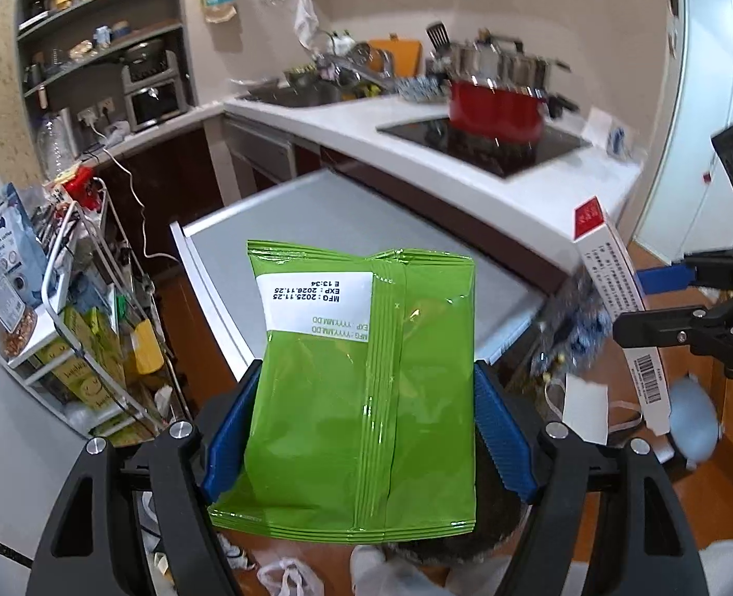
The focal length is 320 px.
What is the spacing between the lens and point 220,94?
109.4cm

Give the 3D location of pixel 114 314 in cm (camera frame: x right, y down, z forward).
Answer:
(-71.8, 5.5, 70.2)

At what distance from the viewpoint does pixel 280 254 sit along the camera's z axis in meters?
0.114

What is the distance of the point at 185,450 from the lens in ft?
0.204

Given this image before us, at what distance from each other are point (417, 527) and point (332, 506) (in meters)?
0.032

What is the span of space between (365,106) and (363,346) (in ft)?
2.729

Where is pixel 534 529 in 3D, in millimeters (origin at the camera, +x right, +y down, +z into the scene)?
(31, 44, 42)

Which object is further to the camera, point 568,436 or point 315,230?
point 315,230

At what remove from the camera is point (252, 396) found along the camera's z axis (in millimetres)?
91

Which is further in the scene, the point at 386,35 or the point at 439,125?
the point at 386,35

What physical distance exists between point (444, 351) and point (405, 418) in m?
0.027

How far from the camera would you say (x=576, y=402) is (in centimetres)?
73.0

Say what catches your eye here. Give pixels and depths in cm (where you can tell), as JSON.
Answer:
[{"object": "white plastic bag", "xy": [286, 589]}, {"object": "green foil packet", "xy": [358, 389], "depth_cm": 9.5}, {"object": "gray pulled-out panel", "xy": [349, 219], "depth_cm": 55.4}, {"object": "wire rack", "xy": [84, 323]}, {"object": "black cooktop", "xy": [485, 143], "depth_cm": 50.1}, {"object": "red pot", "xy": [495, 109], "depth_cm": 45.2}]

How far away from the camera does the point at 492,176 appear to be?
416mm

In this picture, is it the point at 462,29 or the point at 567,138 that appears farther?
the point at 462,29

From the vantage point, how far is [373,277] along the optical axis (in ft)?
0.354

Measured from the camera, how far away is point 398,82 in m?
0.752

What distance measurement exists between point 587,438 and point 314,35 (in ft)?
6.247
